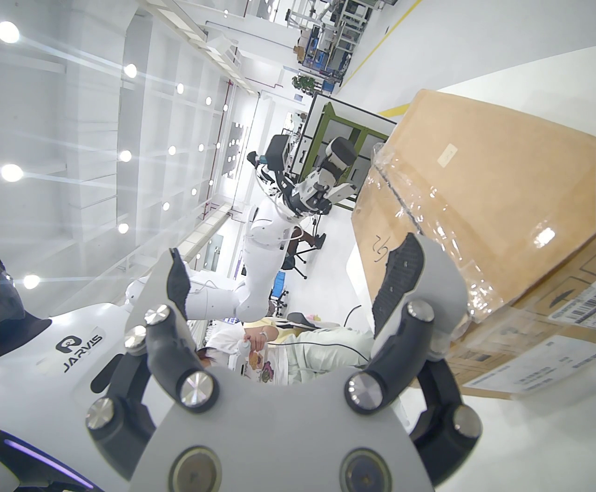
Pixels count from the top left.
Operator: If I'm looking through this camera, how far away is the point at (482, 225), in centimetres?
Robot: The point at (482, 225) sits about 15.8 cm away.
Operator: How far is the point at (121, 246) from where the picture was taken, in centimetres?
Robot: 476.4 cm, roughly.
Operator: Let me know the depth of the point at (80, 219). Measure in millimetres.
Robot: That's 3844 mm.
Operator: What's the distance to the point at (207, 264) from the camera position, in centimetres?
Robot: Estimated at 649.0 cm.
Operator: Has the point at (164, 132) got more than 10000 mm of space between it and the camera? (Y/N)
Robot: N
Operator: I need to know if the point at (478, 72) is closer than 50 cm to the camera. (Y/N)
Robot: N
